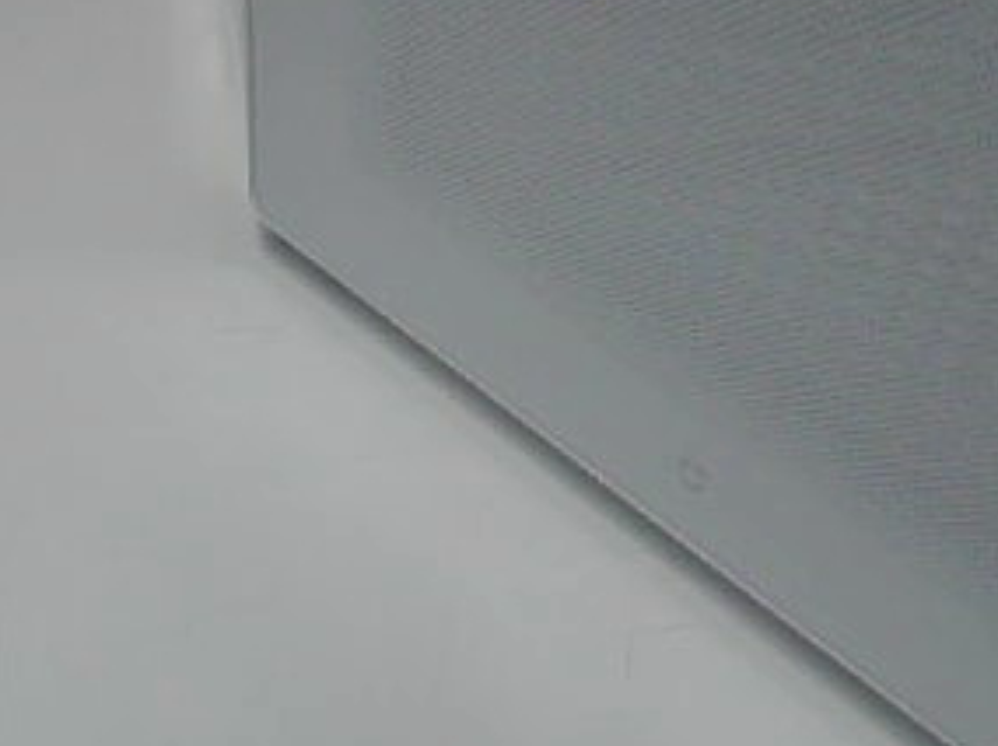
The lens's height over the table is 0.369 m.
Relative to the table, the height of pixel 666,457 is 0.038 m.
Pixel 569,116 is 0.119 m above the table.
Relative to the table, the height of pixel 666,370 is 0.066 m.
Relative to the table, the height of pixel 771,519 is 0.043 m.
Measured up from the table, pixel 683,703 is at 0.000 m.
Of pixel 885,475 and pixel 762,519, pixel 762,519 is lower.
